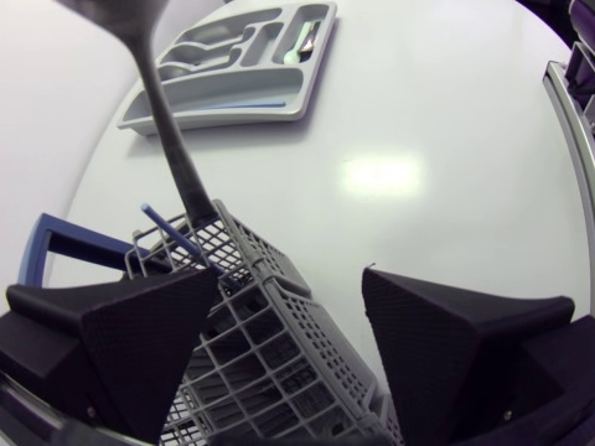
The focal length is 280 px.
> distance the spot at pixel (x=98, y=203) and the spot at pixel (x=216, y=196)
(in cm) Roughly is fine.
Approximately 30 centimeters
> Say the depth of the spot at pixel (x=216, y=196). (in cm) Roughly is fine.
Approximately 34 centimeters
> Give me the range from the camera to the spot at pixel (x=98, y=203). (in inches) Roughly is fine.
Approximately 17 inches
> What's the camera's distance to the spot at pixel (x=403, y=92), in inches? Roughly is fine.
Approximately 12 inches
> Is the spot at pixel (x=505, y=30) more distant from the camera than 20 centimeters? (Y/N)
Y
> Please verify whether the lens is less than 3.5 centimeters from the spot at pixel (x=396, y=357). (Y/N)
N
